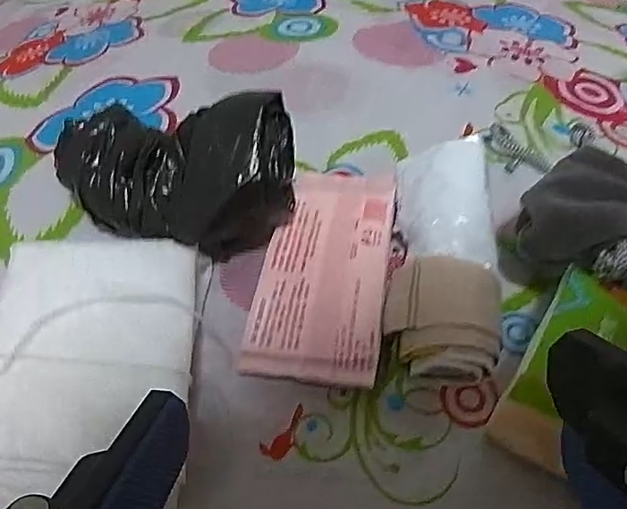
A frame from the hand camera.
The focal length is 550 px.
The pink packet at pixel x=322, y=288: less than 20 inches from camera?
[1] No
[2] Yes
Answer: 2
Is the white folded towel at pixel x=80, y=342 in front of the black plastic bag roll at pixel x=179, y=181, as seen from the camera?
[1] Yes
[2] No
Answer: 1
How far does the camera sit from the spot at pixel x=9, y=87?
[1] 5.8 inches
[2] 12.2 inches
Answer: 2
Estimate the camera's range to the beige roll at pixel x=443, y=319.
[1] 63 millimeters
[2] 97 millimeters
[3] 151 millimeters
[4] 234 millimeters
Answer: 3
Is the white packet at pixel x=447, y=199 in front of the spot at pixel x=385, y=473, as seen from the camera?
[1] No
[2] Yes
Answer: 1
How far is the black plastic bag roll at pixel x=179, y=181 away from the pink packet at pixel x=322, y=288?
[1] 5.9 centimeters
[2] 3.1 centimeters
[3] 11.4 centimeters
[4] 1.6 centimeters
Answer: 1
